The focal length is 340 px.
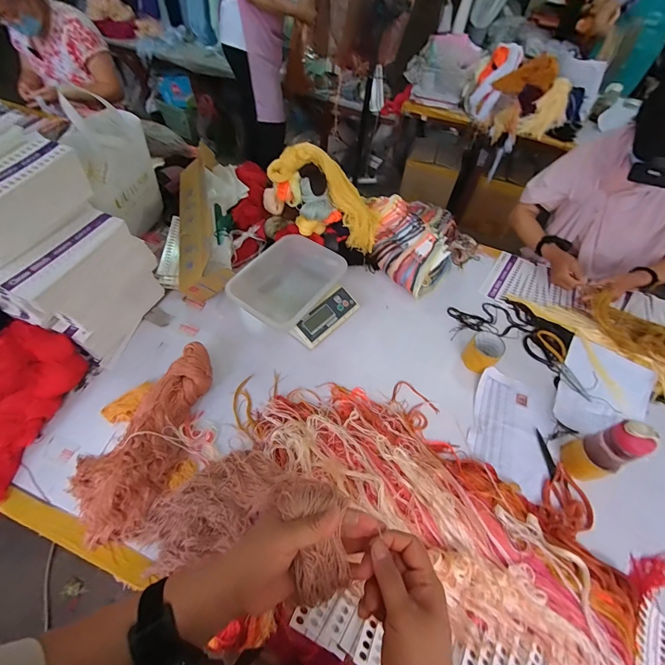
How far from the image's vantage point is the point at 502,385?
0.87 metres

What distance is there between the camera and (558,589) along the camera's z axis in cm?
59.8

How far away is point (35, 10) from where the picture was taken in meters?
1.36

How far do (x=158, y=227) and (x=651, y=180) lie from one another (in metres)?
1.36

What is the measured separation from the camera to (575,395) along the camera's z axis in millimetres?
875

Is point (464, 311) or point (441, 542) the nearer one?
point (441, 542)

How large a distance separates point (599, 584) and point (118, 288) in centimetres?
117.0

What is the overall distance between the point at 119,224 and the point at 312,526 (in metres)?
0.75

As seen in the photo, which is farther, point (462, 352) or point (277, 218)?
point (277, 218)

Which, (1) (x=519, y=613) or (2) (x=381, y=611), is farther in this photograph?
(1) (x=519, y=613)

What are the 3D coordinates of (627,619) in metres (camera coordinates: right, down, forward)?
(0.512, 0.500, 0.596)

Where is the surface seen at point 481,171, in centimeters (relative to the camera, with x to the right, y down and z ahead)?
(88.6, -95.9, 204.4)

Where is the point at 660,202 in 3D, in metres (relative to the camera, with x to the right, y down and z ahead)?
(0.949, -0.377, 0.992)

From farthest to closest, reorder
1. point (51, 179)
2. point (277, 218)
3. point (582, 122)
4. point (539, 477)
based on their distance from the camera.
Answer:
point (582, 122) → point (277, 218) → point (539, 477) → point (51, 179)

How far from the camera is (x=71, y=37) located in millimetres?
1464

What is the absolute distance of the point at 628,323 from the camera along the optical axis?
1031 mm

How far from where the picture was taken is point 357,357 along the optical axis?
0.92 meters

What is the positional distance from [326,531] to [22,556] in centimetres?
152.8

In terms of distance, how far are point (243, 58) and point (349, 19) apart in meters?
0.77

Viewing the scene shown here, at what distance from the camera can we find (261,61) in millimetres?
1700

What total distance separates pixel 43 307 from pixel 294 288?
541 millimetres

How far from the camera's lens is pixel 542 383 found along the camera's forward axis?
0.89 metres

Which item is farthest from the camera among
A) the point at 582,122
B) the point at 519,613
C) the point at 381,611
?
the point at 582,122
